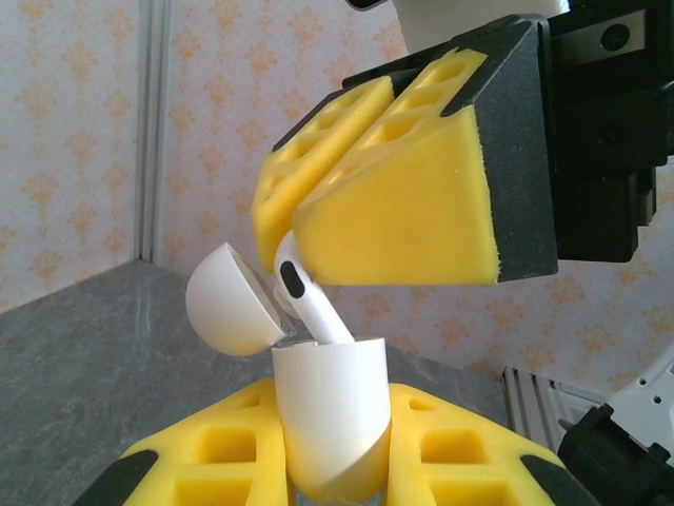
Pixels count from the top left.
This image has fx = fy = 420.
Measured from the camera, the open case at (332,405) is 6.6 cm away.
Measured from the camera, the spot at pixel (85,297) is 65.1 cm away.
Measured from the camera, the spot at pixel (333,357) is 6.7 cm away.
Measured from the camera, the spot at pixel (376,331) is 75.7 cm away.
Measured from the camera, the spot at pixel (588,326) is 64.8 cm away.
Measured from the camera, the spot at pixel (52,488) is 36.4 cm away.
